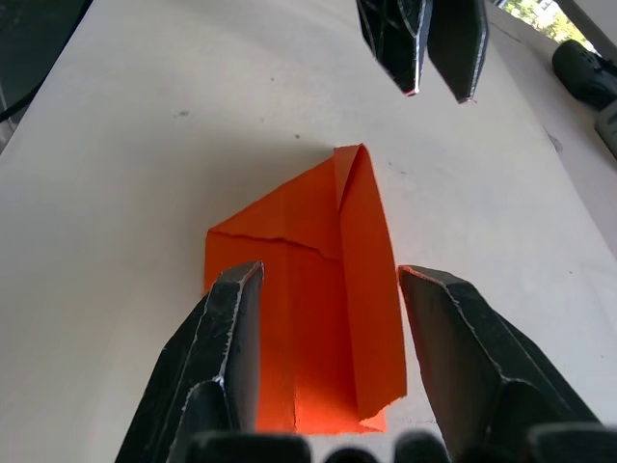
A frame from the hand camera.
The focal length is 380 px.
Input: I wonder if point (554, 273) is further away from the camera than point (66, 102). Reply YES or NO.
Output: YES
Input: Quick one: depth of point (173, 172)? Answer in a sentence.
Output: It's 171 mm away.
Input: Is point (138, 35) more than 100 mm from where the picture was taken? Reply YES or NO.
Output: YES
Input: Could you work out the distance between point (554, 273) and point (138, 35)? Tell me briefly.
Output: About 304 mm.
